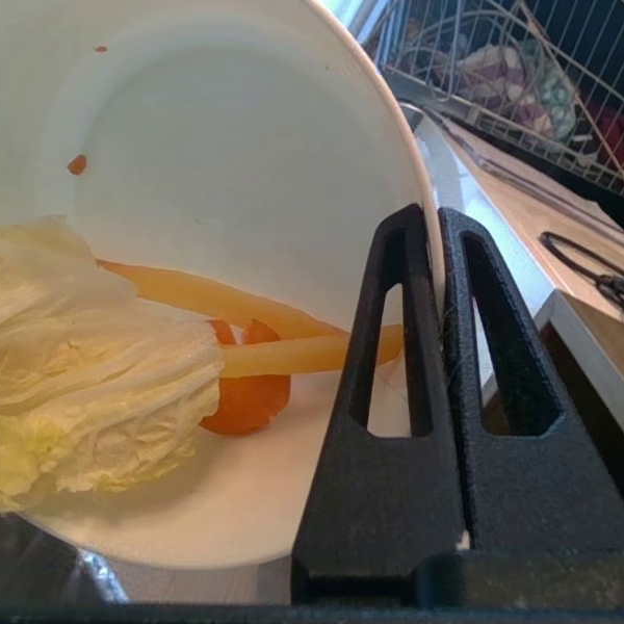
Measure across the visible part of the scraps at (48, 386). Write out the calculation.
Physical size ≈ 6.0 cm
Edge pixels: (21, 225), (66, 491)
Size in pixels = √((66 - 21)² + (491 - 225)²) = 270 px
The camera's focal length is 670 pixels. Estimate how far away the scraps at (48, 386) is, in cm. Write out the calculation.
Distance = focal length · physical size / size in pixels = 670 · 6.0 / 270 = 14.9 cm
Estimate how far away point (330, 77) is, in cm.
14.4
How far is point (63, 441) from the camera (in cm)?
14.2
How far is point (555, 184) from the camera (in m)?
0.94
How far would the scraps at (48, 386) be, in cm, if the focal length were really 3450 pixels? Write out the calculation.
Distance = focal length · physical size / size in pixels = 3450 · 6.0 / 270 = 76.7 cm
